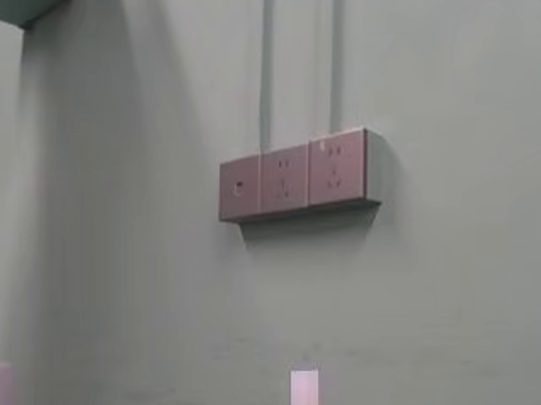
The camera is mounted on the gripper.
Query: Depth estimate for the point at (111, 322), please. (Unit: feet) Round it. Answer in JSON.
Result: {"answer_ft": 4}
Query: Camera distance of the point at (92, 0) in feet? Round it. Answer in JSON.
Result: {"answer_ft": 5}
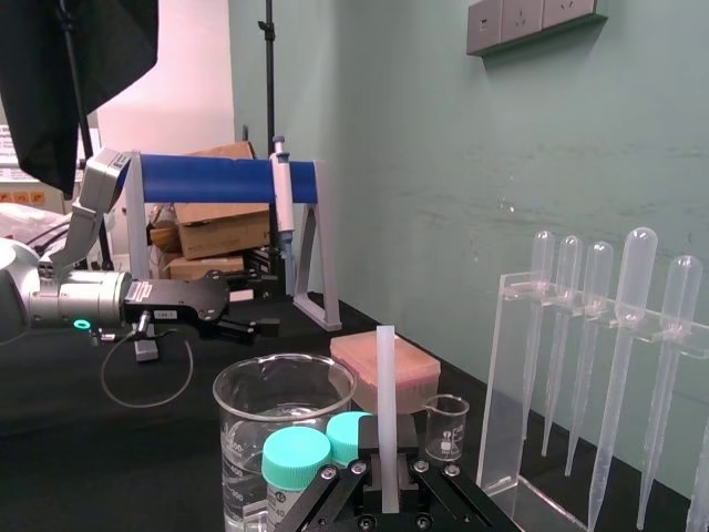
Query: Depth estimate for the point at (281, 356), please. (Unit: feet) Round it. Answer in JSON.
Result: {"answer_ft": 1}
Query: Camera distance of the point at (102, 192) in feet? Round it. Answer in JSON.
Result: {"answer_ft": 1}
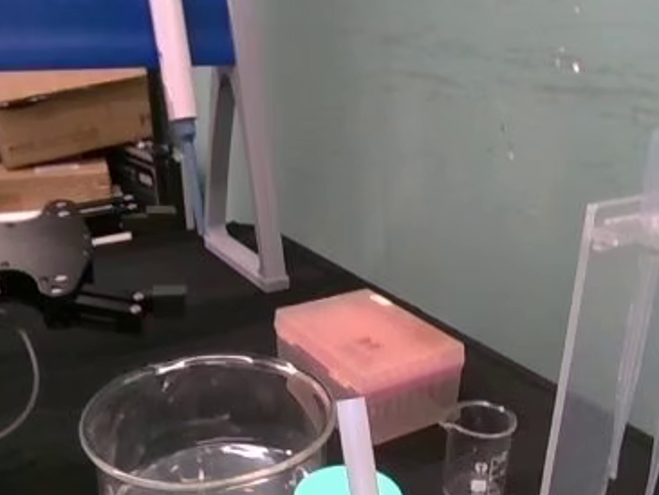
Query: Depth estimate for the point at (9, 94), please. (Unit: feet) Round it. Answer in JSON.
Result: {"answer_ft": 6}
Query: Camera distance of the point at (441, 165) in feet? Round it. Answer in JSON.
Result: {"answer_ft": 3}
